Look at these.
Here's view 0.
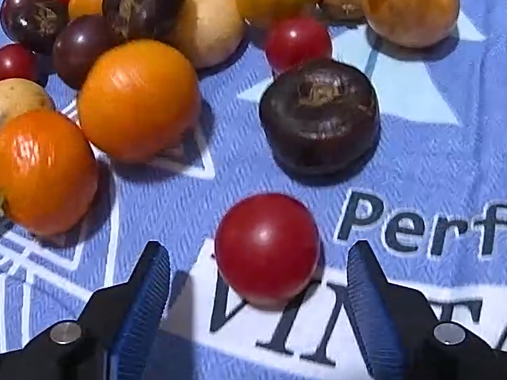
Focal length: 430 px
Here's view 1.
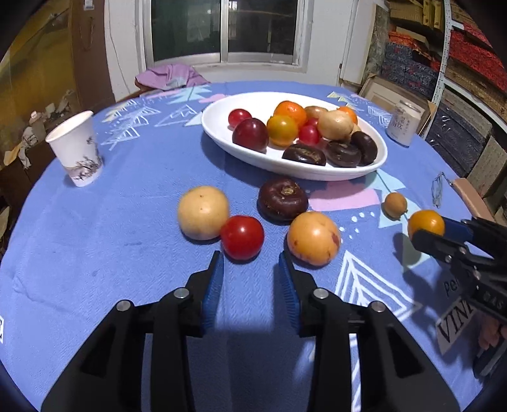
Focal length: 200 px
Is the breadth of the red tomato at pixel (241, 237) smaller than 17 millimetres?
no
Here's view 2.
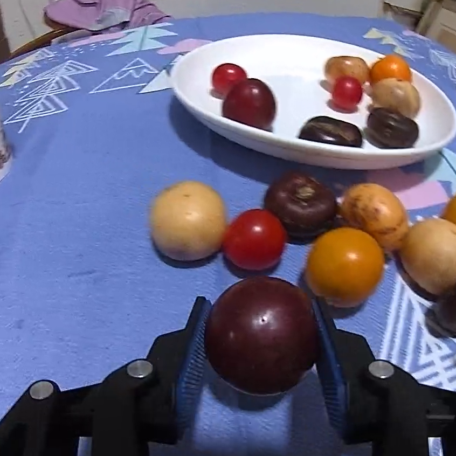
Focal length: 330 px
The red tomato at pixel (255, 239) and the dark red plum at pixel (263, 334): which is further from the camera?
the red tomato
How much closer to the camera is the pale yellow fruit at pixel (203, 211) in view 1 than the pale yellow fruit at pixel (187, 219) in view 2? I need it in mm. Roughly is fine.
24 millimetres
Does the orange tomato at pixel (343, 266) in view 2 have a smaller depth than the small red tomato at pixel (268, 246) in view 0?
no
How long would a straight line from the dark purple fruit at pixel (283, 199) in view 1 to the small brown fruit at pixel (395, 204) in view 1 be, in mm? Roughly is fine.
122 millimetres
